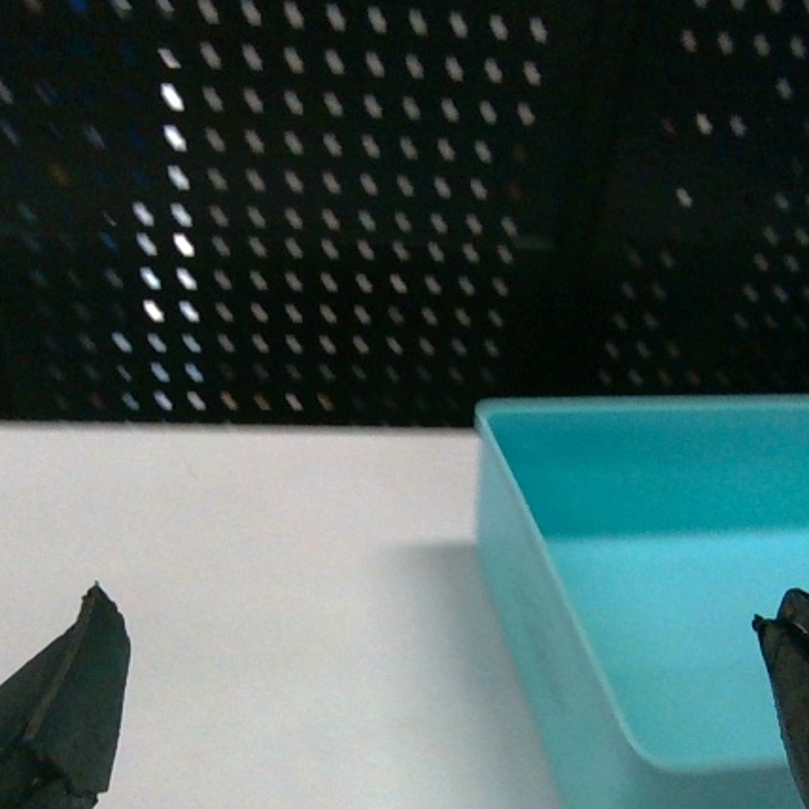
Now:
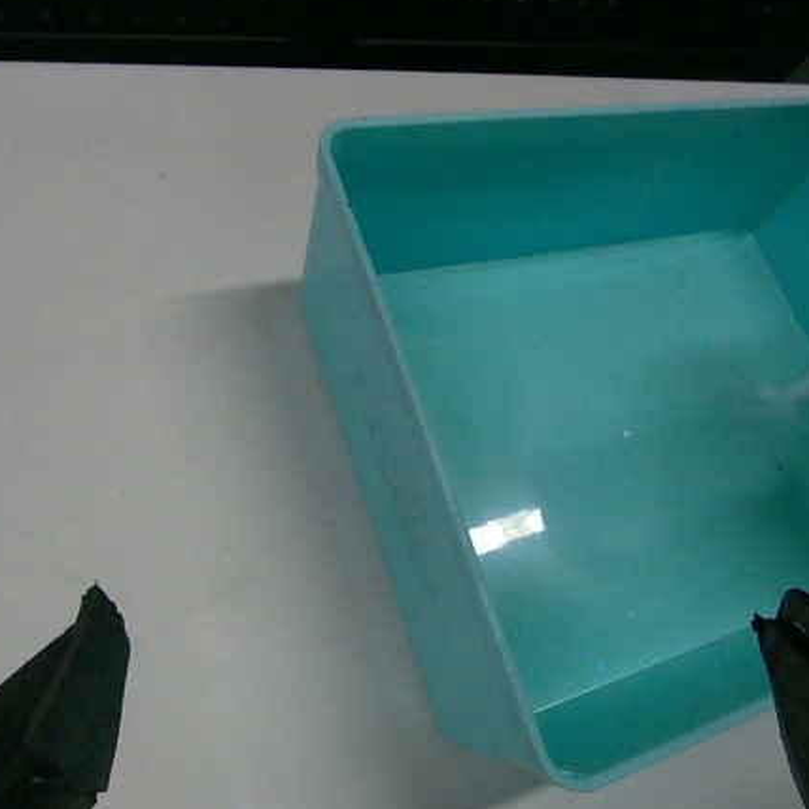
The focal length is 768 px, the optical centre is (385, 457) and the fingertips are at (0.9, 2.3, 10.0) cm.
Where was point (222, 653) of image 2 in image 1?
[389, 771]
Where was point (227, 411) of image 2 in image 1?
[413, 606]
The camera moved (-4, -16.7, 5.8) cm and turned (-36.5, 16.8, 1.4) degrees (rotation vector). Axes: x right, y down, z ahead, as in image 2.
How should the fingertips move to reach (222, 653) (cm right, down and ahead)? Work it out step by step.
In image 1: (389, 771)
Lens distortion: small
Without the rotation = (389, 771) rotated by (36.5, -16.8, -1.4) degrees = (156, 263)
Parallax in y = 263 - 653 = -390 px
Pixels from centre = 263 - 457 = -194 px
Depth = (focal length · move down - pixels from centre · move ahead) / parallax = (768 · (-16.7) - (-194) · 5.8) / (-390) = (-12825.6 - (-1125.2)) / (-390) = -11700.4 / (-390) = 30.0 cm
Right of the camera = (x - centre x) · depth / focal length = (222 - 385) · 30.0 / 768 = -6.4 cm
Down from the camera = (y - centre y) · depth / focal length = (653 - 457) · 30.0 / 768 = 7.7 cm
From the fingertips = (right, down, depth) - fingertips = (-6.4, 7.7, 30.0) - (0.9, 2.3, 10.0) = (-7.3, 5.4, 20.0) cm
Is that point where the fingertips would close? no
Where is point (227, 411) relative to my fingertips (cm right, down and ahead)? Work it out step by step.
In image 1: (413, 606)
Lens distortion: small
Without the rotation = (413, 606) rotated by (36.5, -16.8, -1.4) degrees = (164, 85)
Parallax in y = 85 - 411 = -326 px
Pixels from centre = 85 - 457 = -372 px
Depth = (focal length · move down - pixels from centre · move ahead) / parallax = (768 · (-16.7) - (-372) · 5.8) / (-326) = (-12825.6 - (-2157.6)) / (-326) = -10668 / (-326) = 32.7 cm
Right of the camera = (x - centre x) · depth / focal length = (227 - 385) · 32.7 / 768 = -6.7 cm
Down from the camera = (y - centre y) · depth / focal length = (411 - 457) · 32.7 / 768 = -2.0 cm
From the fingertips = (right, down, depth) - fingertips = (-6.7, -2.0, 32.7) - (0.9, 2.3, 10.0) = (-7.6, -4.3, 22.7) cm
Is that point where the fingertips would close? no
